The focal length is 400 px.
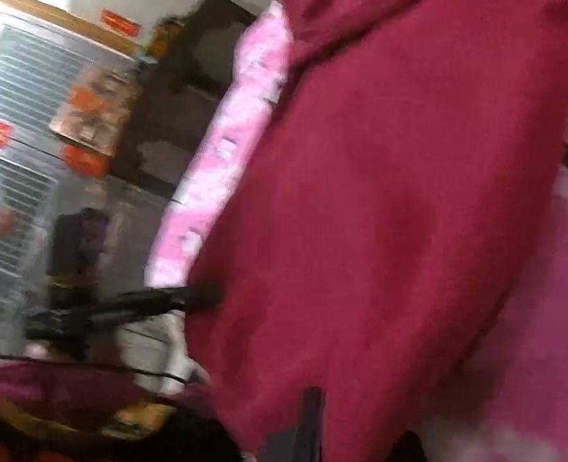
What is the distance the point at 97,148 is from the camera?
2.062 meters

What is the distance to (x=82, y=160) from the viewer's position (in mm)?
2150

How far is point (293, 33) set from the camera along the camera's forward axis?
15.83 inches

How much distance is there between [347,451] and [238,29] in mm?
2230

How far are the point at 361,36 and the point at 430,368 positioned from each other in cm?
29.1

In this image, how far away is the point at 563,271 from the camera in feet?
0.331

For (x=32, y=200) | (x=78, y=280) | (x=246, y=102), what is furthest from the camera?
(x=32, y=200)

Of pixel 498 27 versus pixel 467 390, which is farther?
pixel 498 27

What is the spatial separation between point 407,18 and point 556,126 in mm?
178

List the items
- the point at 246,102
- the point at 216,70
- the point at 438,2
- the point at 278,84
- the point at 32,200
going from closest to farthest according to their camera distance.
the point at 438,2 → the point at 278,84 → the point at 246,102 → the point at 32,200 → the point at 216,70

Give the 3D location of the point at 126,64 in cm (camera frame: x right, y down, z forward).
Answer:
(-110.5, -116.9, 242.7)

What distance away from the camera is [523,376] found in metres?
0.101

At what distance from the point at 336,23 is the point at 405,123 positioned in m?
0.185

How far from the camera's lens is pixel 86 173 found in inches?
89.45

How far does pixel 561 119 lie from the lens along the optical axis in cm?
10.6

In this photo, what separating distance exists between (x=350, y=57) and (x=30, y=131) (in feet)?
8.470

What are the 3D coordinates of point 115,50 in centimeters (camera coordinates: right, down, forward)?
(-119.7, -128.9, 239.5)

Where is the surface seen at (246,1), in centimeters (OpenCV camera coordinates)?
(-22.9, -119.1, 180.7)

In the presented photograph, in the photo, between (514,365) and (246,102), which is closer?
(514,365)

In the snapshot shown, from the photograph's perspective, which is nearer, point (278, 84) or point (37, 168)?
point (278, 84)

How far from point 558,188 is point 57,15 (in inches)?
120.13

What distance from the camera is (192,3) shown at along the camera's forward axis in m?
1.923

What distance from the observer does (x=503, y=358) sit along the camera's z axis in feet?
0.359
